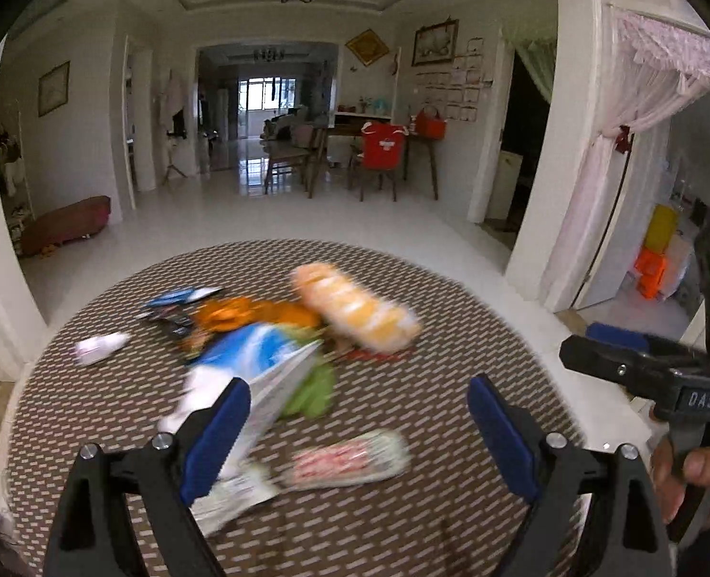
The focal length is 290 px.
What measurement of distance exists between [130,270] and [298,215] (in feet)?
4.925

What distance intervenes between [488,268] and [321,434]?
2214mm

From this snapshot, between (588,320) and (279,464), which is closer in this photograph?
(279,464)

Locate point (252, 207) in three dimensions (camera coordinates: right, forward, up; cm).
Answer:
(-98.8, 265.9, 79.2)

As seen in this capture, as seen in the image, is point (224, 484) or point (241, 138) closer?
point (224, 484)

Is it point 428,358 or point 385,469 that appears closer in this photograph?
point 385,469

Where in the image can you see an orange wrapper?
[255, 315]

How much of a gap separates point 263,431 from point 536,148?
3399mm

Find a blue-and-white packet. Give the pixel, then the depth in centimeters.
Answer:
(250, 357), 20.1 centimeters

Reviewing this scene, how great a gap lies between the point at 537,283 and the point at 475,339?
181.3cm

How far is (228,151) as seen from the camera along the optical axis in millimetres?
4228

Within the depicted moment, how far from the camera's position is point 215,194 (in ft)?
9.790

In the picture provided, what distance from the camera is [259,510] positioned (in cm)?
12.7

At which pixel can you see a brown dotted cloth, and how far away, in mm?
[403, 529], 123 mm

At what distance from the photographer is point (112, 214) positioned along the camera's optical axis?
225.5cm

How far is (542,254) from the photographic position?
163.3cm

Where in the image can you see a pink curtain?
(641, 123)

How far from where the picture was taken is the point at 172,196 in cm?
293.5

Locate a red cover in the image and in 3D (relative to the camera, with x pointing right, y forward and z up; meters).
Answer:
[384, 147], at (0.295, 2.716, 1.427)

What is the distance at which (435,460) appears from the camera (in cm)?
16.2

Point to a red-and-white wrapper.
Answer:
(350, 457)

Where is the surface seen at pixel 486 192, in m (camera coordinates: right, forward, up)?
(1.385, 2.783, 1.028)

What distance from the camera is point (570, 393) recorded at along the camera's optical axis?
1.120m
